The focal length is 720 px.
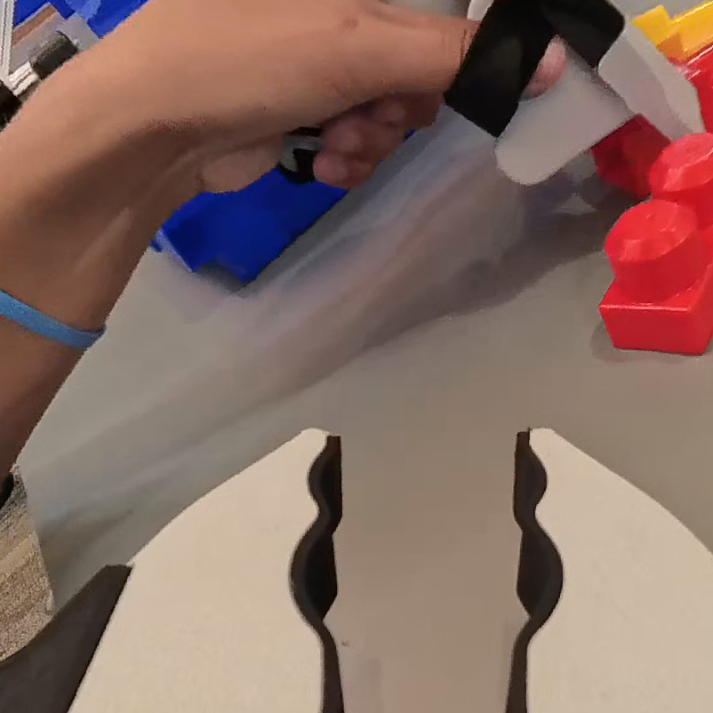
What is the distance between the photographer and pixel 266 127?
265 mm

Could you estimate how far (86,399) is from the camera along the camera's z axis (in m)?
0.44

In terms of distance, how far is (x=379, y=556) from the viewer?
23.0cm

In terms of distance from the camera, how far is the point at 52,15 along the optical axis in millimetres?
1596

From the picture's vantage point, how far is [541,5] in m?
0.24
